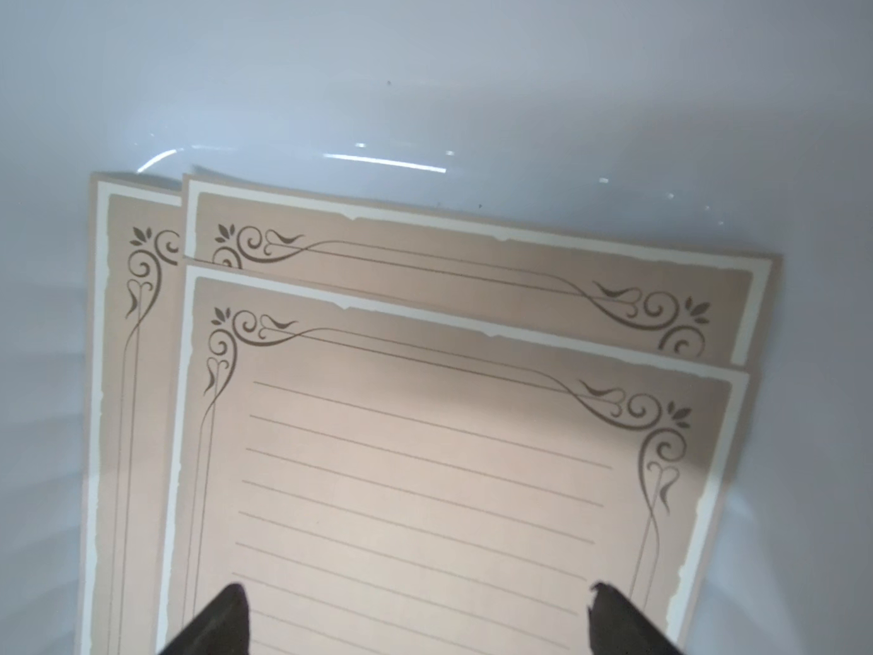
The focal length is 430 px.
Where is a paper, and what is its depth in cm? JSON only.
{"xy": [419, 474], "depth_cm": 14.9}
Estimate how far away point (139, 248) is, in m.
0.156
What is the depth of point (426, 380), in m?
0.144
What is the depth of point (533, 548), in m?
0.143
